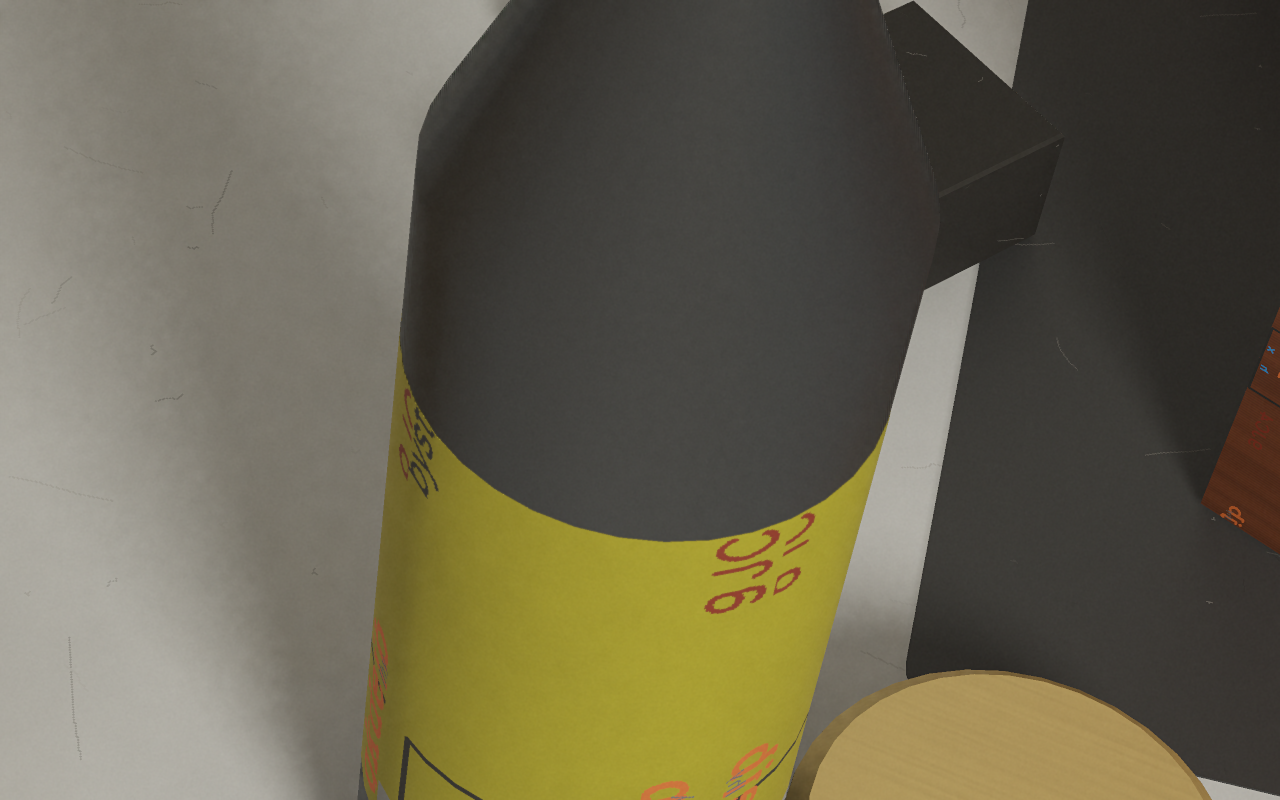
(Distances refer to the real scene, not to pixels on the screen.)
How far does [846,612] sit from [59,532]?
16.1cm

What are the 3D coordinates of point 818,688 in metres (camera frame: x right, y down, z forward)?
(0.036, 0.058, 0.618)

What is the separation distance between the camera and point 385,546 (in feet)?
1.619

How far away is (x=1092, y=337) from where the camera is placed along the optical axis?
692mm

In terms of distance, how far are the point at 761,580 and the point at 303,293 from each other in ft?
0.780

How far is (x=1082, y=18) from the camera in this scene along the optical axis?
765 millimetres

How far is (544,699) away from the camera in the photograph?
1.561 feet

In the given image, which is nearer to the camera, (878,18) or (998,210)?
(878,18)

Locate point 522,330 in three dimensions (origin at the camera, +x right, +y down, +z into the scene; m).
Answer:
(-0.016, -0.009, 0.421)

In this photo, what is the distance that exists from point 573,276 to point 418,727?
116 mm

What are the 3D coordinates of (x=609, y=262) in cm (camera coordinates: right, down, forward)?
(-0.4, -1.8, 41.2)

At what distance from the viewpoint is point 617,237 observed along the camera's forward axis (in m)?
0.410

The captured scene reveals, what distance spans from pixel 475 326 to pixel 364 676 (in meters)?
0.193

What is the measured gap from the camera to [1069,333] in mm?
692

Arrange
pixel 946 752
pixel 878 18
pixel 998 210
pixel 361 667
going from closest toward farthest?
pixel 878 18, pixel 946 752, pixel 361 667, pixel 998 210

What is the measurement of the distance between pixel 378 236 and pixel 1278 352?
0.200 metres

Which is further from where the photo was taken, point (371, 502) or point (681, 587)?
point (371, 502)

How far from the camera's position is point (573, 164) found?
16.12 inches

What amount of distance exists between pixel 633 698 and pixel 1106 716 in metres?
0.138

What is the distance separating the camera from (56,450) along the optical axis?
2.084ft

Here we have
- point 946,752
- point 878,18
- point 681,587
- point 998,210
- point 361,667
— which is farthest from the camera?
point 998,210

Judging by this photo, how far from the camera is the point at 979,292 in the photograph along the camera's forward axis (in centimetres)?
69.7
